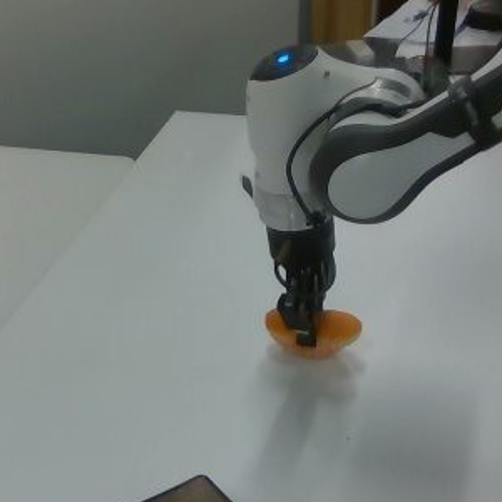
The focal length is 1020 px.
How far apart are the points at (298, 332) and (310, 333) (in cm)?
1.5
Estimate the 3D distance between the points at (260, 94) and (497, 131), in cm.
23.6
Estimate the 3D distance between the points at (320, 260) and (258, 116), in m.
0.191
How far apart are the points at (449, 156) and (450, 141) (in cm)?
1.5
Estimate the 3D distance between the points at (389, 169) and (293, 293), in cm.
24.5
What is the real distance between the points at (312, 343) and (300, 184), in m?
0.235
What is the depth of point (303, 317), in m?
1.172
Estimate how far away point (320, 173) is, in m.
0.972
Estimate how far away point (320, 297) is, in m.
1.238
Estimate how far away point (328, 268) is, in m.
1.238
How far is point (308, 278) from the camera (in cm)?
117.1
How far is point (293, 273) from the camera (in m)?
1.157
